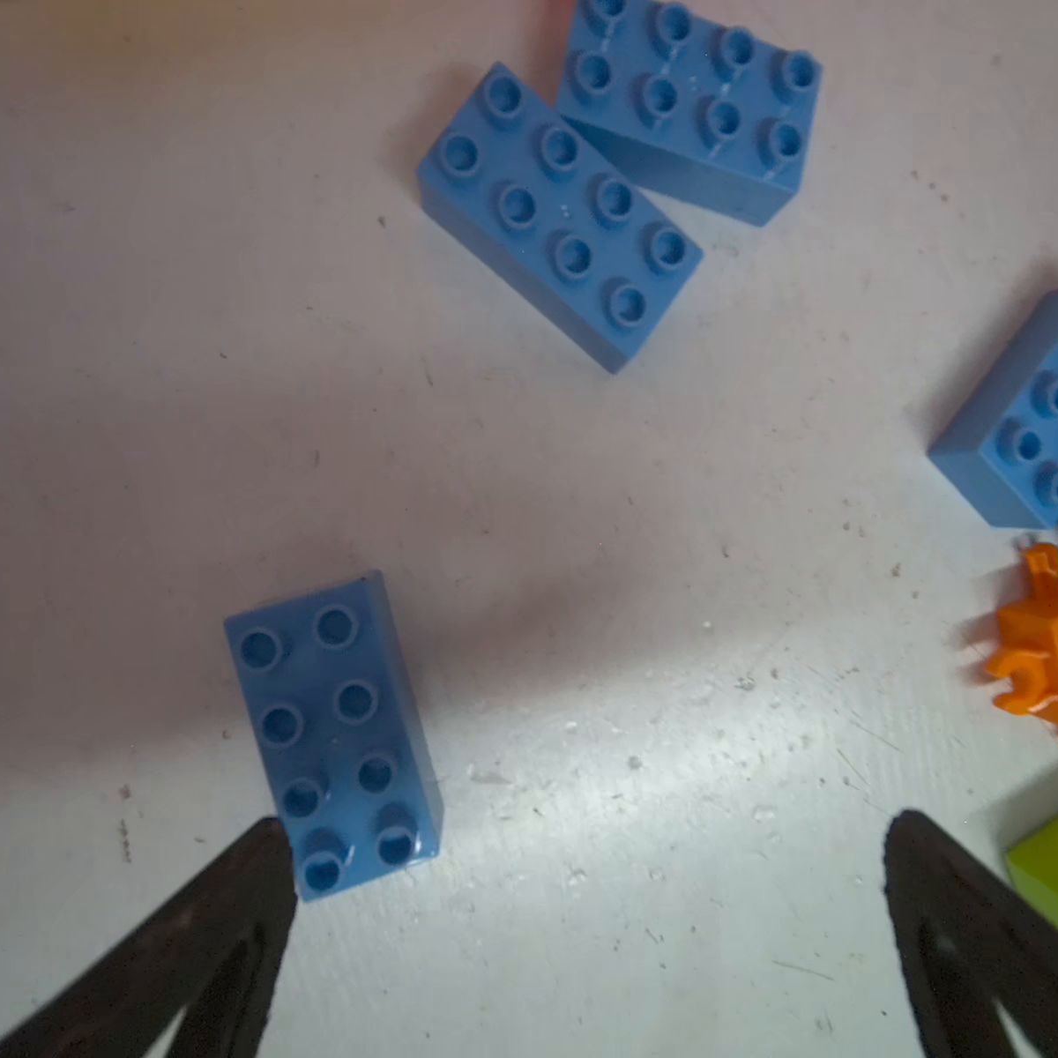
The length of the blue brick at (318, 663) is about 6.3cm.
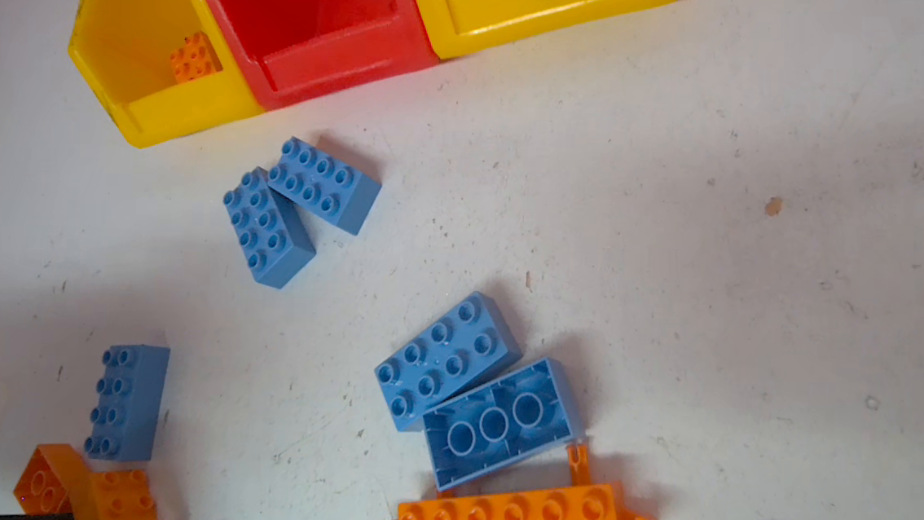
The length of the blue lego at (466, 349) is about 6.6cm.
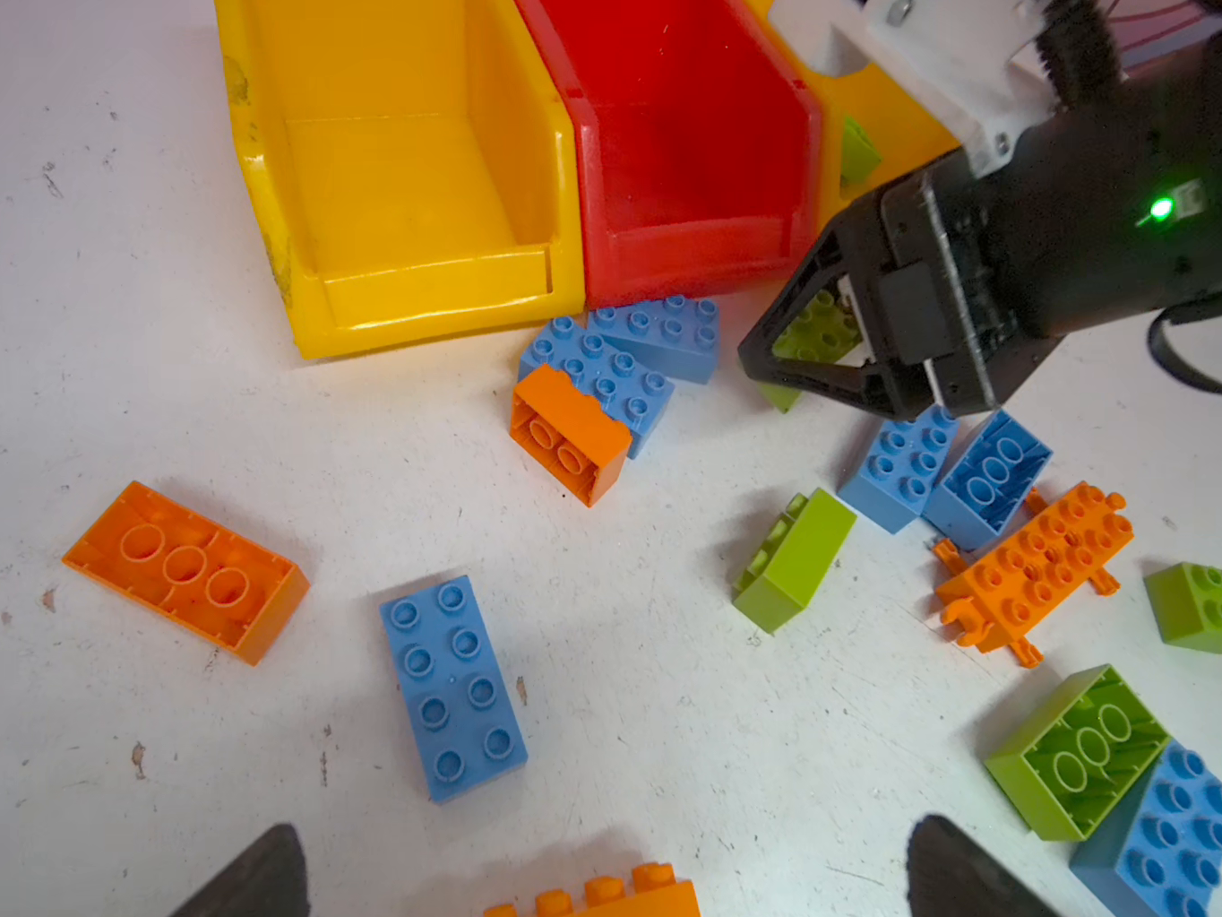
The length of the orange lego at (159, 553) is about 6.9cm.
